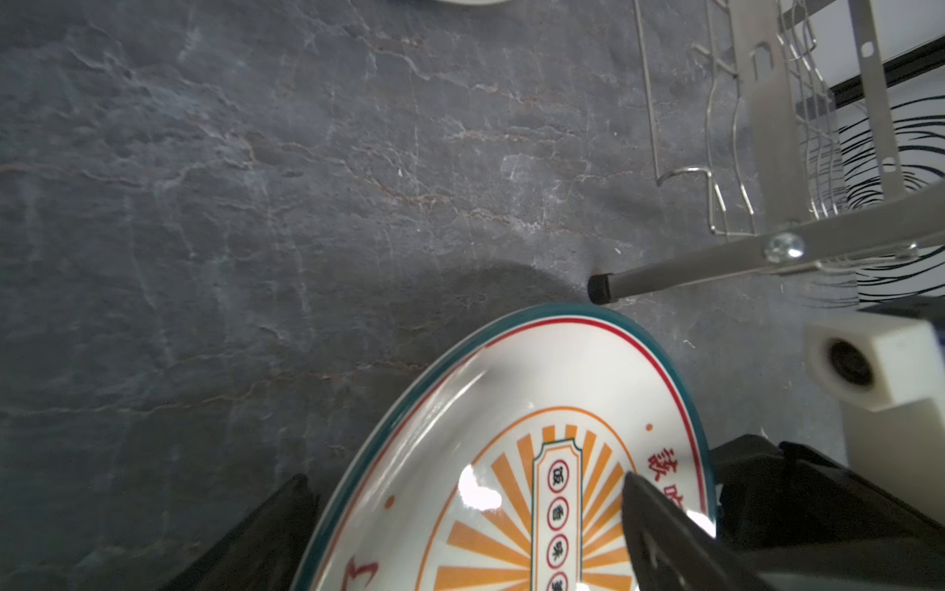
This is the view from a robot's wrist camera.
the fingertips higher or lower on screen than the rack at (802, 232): lower
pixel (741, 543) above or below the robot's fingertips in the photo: below
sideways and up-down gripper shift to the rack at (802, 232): right: 11.0cm, up: 5.8cm
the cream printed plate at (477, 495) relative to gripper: right: 0.4cm, down: 2.2cm, forward: 1.4cm
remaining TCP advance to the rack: 4.3cm
